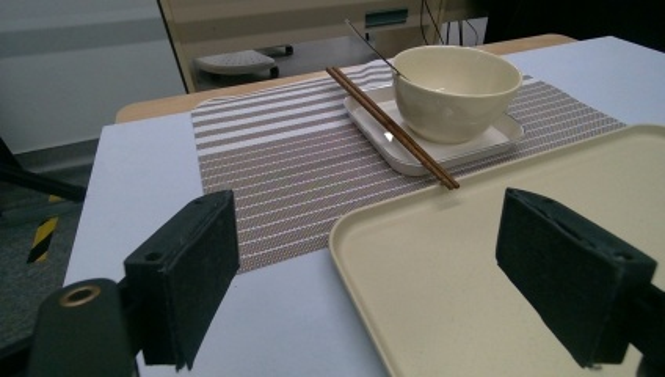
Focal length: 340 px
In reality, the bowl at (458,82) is 4.0 inches wide.
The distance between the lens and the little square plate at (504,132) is 13.8 inches.
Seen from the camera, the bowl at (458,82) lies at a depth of 14.7 inches.
